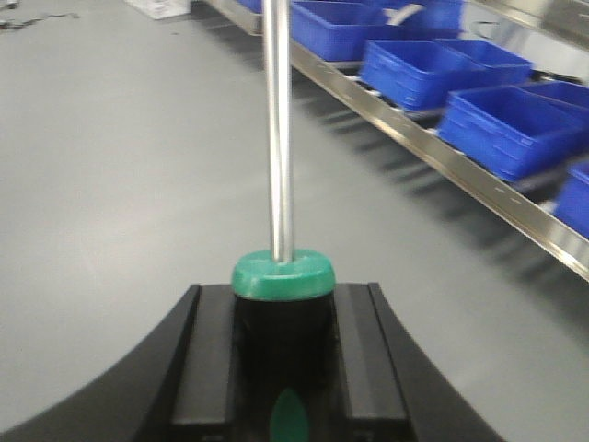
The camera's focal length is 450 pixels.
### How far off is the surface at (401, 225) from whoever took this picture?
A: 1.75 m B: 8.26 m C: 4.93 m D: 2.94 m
A

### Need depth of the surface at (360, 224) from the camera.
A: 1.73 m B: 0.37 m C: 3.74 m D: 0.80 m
A

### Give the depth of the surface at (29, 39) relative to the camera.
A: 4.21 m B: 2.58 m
B

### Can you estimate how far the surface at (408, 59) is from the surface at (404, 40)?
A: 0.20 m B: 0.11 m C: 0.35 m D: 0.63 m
A

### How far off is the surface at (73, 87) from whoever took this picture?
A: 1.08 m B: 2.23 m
B

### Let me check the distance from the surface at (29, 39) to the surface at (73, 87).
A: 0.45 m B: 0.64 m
B

